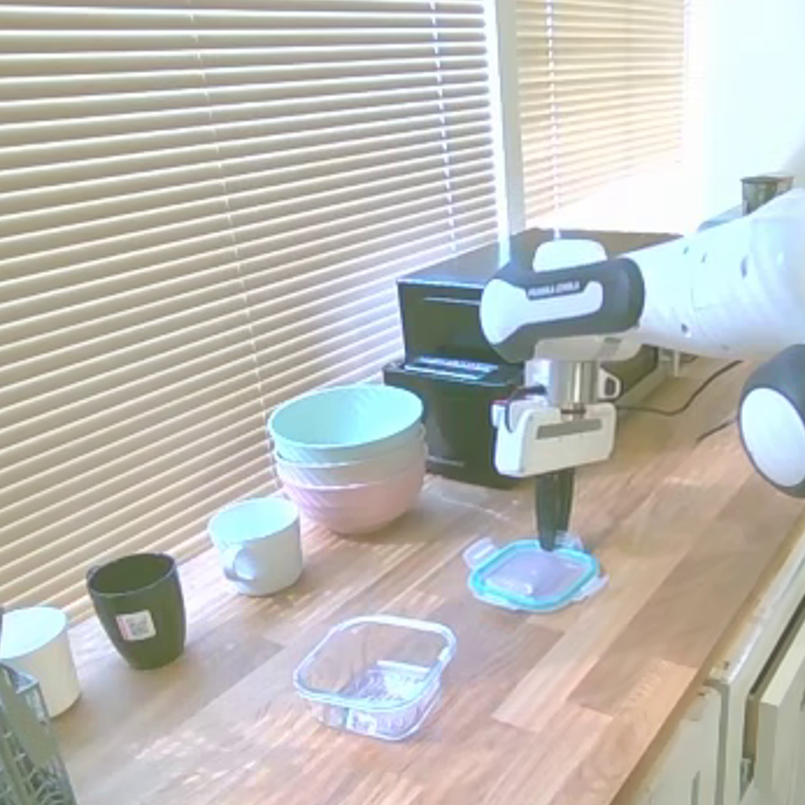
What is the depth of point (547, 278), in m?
0.82
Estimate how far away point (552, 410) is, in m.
1.02
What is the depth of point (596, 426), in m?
1.10
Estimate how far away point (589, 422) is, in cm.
108.5
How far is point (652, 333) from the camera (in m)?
0.75
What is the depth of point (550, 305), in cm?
82.2
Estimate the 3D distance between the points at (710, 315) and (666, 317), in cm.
4.1
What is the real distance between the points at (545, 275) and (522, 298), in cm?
3.9
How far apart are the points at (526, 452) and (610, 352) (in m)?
0.14
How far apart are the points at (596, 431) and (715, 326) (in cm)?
39.6
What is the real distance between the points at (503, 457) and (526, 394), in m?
0.07
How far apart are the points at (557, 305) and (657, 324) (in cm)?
11.1
